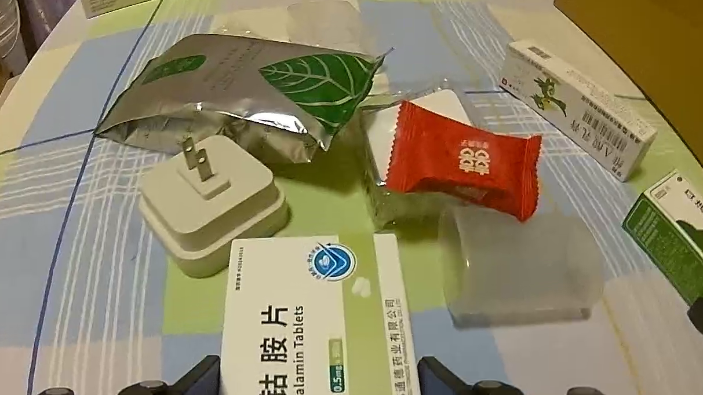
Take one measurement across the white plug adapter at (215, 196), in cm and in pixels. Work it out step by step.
True span ≈ 6.2 cm
Edges: (159, 239), (262, 163)
Span in pixels = √((262 − 159)² + (239 − 163)²) = 128 px
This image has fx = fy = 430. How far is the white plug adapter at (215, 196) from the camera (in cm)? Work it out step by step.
Depth = focal length × true span / span in pixels = 430 × 6.2 / 128 = 20.8 cm
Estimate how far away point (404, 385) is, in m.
0.139
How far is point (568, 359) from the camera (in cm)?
17.2
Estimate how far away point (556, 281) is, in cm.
16.9
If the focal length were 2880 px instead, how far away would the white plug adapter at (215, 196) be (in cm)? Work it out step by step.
Depth = focal length × true span / span in pixels = 2880 × 6.2 / 128 = 139.5 cm
